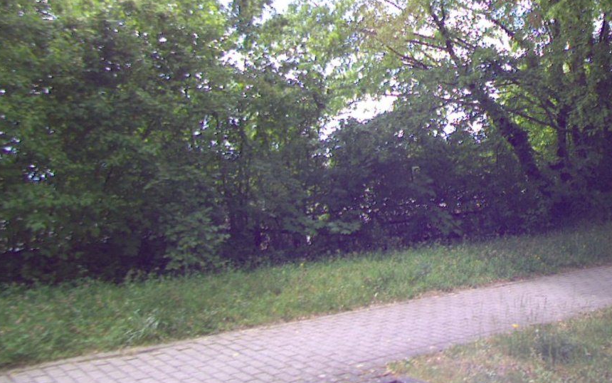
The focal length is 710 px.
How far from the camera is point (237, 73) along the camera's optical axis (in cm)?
1025

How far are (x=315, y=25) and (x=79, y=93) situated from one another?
6.75 m

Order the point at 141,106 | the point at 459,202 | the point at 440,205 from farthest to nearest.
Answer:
the point at 440,205
the point at 459,202
the point at 141,106

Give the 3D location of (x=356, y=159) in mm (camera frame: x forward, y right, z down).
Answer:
(13559, 996, -588)

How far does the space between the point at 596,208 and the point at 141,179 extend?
864cm

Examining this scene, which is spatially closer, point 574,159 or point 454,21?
point 574,159

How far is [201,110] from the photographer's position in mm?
9164

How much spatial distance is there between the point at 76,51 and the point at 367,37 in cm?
804

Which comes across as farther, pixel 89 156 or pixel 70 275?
pixel 70 275

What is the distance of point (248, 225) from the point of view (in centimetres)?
1187

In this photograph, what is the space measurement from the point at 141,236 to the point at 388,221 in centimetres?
461

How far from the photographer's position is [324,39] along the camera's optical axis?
37.8 ft

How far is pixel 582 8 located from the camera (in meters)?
8.71

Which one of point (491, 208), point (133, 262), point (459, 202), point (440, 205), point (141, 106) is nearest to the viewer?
point (141, 106)

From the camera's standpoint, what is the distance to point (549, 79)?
13.0m

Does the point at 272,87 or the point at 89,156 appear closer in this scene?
the point at 89,156

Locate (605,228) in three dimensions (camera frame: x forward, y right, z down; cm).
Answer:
(1158, 508, 62)

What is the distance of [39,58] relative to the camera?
7.31 meters

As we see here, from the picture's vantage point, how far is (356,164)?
12.3 meters

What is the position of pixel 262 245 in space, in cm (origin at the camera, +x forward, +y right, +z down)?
(1091, -62, 78)

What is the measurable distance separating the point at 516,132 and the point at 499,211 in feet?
7.58

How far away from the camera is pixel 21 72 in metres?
7.30

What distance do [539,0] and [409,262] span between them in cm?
388
